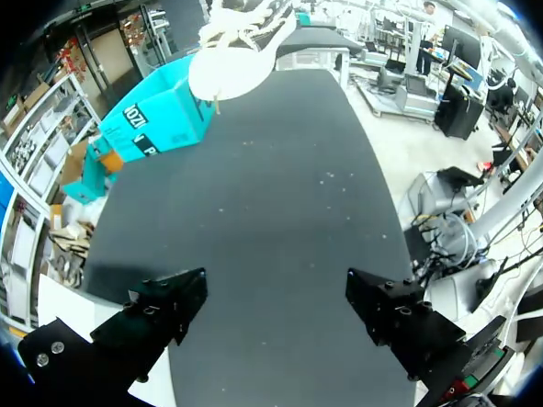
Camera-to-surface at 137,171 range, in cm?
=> 42.8cm
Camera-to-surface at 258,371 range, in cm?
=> 18.2cm
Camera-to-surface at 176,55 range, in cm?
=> 120.8cm
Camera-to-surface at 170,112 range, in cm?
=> 34.6cm
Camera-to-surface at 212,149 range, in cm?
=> 41.1cm
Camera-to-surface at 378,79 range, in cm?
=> 170.6cm
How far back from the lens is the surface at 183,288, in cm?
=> 8.0cm
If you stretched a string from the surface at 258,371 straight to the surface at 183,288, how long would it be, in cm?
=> 20.6cm
